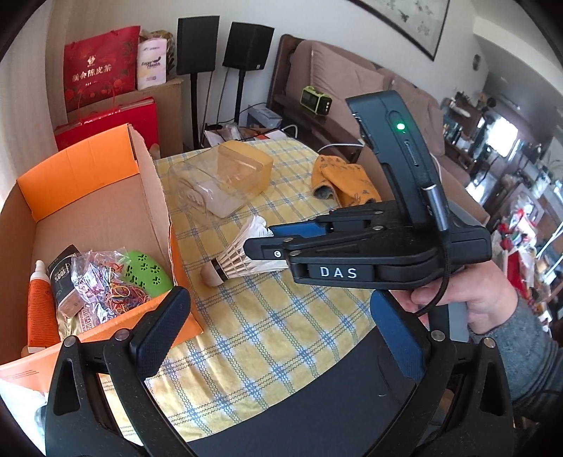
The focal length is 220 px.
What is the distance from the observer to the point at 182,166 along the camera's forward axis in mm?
247

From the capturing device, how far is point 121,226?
0.759 ft

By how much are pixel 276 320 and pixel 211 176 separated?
0.568 ft

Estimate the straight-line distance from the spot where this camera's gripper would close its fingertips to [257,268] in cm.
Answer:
7.1

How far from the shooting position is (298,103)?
841mm

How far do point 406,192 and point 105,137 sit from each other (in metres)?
0.37

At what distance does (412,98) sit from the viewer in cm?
116.4

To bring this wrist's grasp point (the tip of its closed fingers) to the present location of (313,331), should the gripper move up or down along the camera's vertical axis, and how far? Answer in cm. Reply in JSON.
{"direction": "down", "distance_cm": 7.0}

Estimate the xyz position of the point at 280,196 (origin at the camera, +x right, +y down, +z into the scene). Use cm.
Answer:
(0.1, -4.7, 33.4)

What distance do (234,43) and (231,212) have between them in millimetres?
812

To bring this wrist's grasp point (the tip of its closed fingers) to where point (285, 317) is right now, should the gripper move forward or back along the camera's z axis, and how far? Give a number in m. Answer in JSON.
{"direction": "forward", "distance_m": 0.073}

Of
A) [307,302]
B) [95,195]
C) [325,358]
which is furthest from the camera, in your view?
[95,195]

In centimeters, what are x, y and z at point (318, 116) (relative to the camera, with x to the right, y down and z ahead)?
(14.9, -41.7, 74.3)

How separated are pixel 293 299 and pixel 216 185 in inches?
5.89

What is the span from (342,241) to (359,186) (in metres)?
0.20

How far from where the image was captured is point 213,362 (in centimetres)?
15.9

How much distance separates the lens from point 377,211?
0.16m

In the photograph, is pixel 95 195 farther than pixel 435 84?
No

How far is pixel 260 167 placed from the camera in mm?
283

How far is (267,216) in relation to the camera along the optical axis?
0.984 feet

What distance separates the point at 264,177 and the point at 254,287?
0.16 m

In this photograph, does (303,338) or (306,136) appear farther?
(306,136)

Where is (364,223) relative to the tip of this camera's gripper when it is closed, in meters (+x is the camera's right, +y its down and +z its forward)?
(0.069, -0.037, 0.036)

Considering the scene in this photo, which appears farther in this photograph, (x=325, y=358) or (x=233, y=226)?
(x=233, y=226)

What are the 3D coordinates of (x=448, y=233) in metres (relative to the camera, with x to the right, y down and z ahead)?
(0.085, 0.004, 0.085)

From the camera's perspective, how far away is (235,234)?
0.27 meters

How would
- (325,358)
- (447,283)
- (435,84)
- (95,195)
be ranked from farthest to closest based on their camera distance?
(435,84) → (95,195) → (325,358) → (447,283)
